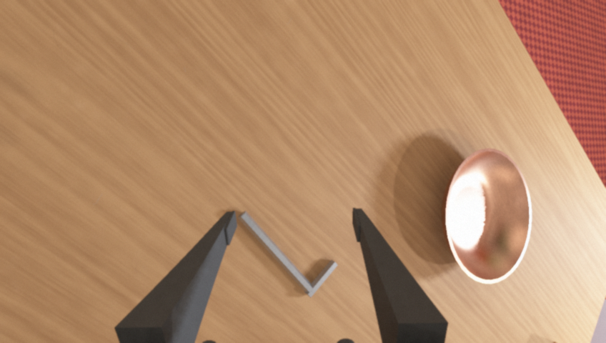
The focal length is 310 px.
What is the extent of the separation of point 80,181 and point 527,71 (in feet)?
1.590

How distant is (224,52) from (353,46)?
116mm

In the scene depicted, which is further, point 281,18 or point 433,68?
point 433,68

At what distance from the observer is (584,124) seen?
179.7 centimetres

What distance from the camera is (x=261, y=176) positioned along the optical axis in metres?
0.232

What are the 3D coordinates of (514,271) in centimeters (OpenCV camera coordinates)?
(24.8, 11.8, 36.4)

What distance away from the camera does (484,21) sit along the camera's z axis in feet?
1.175

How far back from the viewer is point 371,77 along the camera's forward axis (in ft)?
0.925

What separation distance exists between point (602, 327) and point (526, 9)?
5.116 ft

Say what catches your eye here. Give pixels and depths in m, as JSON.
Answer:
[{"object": "bowl", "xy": [487, 215], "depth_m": 0.340}, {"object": "hex key", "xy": [284, 258], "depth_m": 0.231}]

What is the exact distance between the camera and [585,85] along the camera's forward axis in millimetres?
1819

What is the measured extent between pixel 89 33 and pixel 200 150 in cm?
9.4

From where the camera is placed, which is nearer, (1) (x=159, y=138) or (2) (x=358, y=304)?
(1) (x=159, y=138)

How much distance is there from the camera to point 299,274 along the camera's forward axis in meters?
0.236

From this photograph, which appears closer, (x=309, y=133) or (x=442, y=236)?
(x=309, y=133)

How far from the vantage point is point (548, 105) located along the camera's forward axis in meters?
0.410

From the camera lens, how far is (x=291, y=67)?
0.247m

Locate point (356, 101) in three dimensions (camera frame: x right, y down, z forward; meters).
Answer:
(0.048, -0.062, 0.274)
